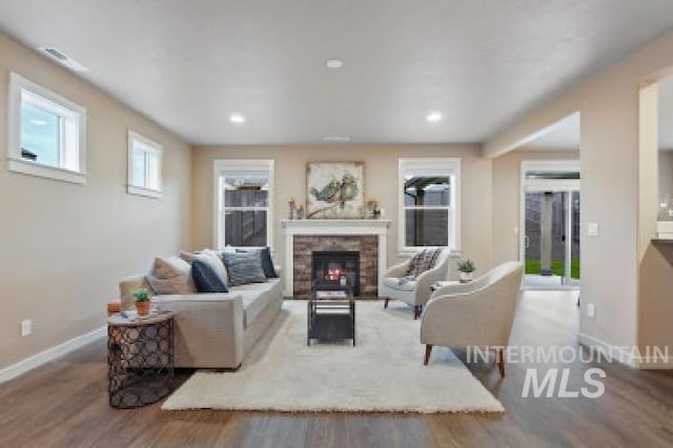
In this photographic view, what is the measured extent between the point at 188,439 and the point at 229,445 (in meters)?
0.25

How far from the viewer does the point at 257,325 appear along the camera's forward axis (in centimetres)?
377

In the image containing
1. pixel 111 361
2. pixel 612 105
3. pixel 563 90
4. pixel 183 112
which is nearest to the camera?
pixel 111 361

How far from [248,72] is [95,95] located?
182cm

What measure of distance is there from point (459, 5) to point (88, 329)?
4.43 metres

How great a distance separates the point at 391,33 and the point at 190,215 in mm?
5093

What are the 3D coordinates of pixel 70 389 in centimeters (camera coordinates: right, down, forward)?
(-193, 120, 277)

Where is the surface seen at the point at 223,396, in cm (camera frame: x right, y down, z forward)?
(-77, 117, 259)

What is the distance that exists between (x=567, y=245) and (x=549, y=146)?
206 centimetres

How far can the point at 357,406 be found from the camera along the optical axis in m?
2.47

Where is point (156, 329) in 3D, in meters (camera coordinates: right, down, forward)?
(-1.39, 0.81, 2.93)

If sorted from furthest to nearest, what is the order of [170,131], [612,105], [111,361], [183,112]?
[170,131]
[183,112]
[612,105]
[111,361]

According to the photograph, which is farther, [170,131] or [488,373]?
[170,131]

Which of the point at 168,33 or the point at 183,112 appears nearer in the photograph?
the point at 168,33

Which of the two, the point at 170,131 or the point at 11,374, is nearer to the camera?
the point at 11,374

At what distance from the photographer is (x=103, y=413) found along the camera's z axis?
7.91 ft

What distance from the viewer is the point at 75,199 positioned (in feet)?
12.3

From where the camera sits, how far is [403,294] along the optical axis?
511 centimetres

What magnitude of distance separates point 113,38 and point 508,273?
3.61 meters

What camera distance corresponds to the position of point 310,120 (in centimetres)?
522

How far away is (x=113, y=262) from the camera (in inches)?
171

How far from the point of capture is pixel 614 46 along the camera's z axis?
307 centimetres

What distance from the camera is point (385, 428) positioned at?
7.36 feet
